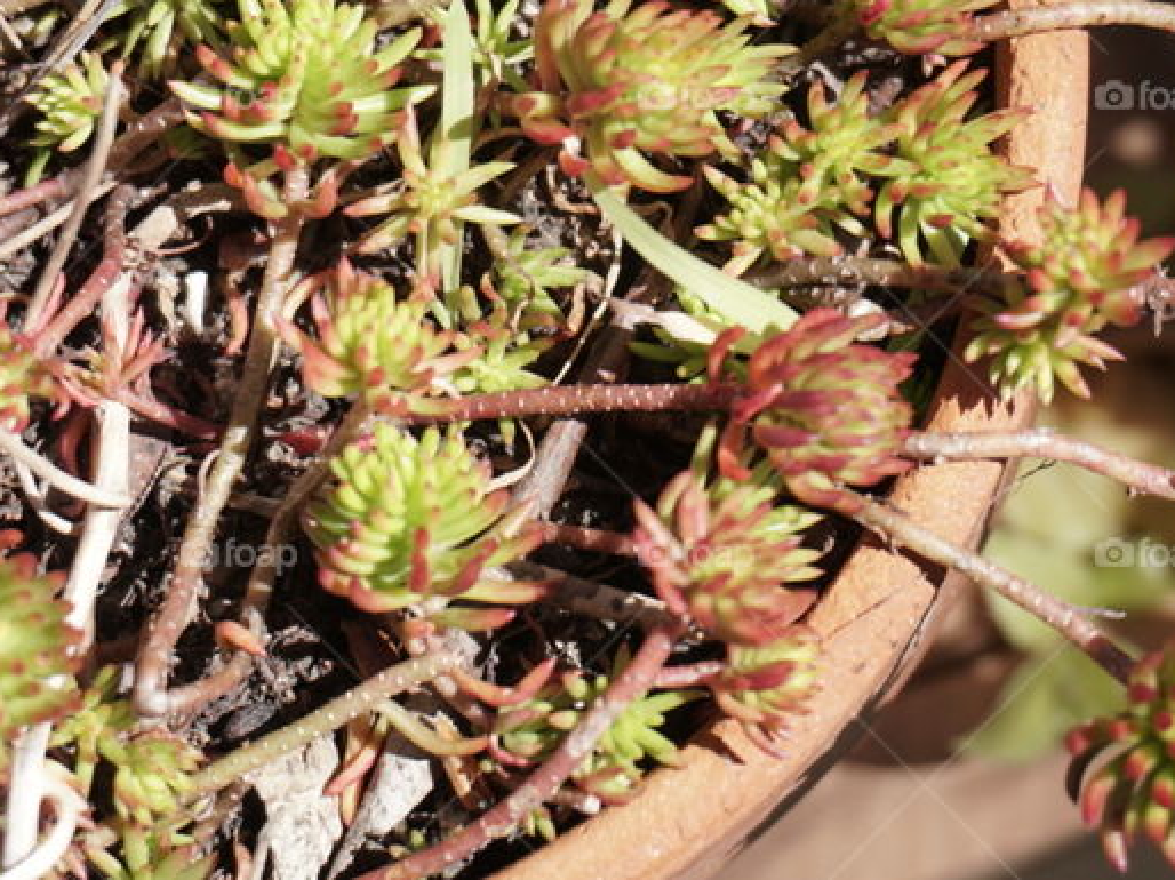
What is the longest dimension of the leaf near x=693, y=270? Reply in plain English.
I'd put the leaf near x=693, y=270 at 2.5 centimetres.
Camera-to-leaf near x=693, y=270 range? Reply in plain English.
Somewhere near 29.1 centimetres.
